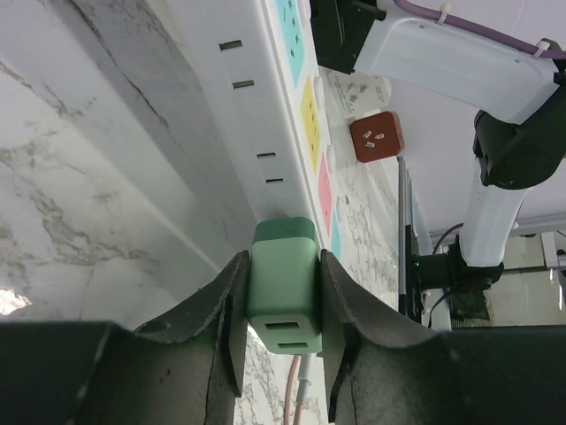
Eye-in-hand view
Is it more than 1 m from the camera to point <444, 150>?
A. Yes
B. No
B
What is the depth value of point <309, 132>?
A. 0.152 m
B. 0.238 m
A
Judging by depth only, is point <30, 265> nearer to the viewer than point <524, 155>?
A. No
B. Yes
B
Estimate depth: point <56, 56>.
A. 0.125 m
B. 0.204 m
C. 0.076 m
A
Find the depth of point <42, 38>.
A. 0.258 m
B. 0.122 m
B
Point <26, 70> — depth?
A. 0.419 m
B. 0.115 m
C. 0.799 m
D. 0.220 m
B
